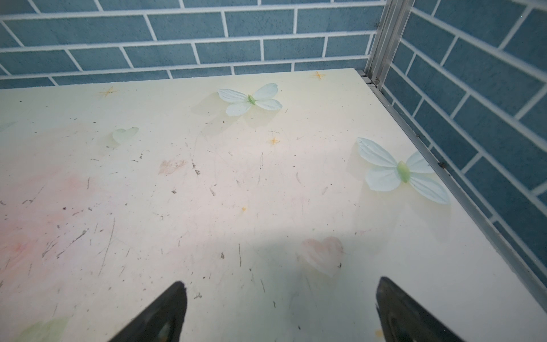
How much distance separates the camera from pixel column 324, row 204?
Answer:
201 millimetres.
Pixel column 298, row 311 vs pixel column 230, row 256: is the first one farther from the camera? (Y/N)
Answer:
N.
Compare the depth of pixel column 305, row 181 and pixel column 286, row 67; which is closer to the camera?
Answer:
Pixel column 305, row 181.
Is pixel column 80, row 301 at less than 310 millimetres from the camera? (Y/N)
Answer:
Y.
Distance between pixel column 371, row 295 and pixel column 305, row 181 please
Answer:
115 millimetres.
What depth would a depth sensor at the camera report for pixel column 371, row 295?
Answer:
151 millimetres.
distance from pixel column 230, row 256 to pixel column 80, row 301?
Answer:
116 millimetres.
